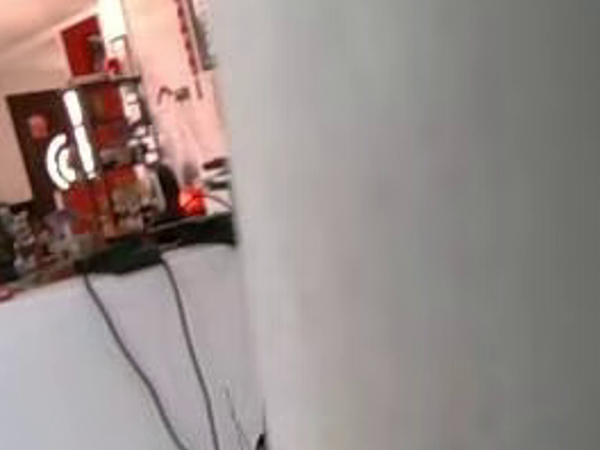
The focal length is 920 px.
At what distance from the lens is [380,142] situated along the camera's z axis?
47mm

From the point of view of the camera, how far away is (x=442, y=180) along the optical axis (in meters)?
0.05

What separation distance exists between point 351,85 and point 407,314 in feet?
0.04

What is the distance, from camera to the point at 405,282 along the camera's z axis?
0.05 metres

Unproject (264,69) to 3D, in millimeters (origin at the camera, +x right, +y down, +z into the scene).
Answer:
(-2, -8, 51)

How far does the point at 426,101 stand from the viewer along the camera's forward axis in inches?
1.78

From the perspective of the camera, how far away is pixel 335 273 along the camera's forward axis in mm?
52

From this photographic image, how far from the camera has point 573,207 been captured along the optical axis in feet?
0.14

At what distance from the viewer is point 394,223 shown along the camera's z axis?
4.8cm

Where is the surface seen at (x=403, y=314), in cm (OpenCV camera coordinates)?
(0.6, 0.5, 5.0)

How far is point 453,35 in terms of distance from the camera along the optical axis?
0.143 feet

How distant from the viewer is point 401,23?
4.5cm

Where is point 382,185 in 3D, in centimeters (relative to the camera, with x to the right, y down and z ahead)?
(0.4, -0.2, 4.8)
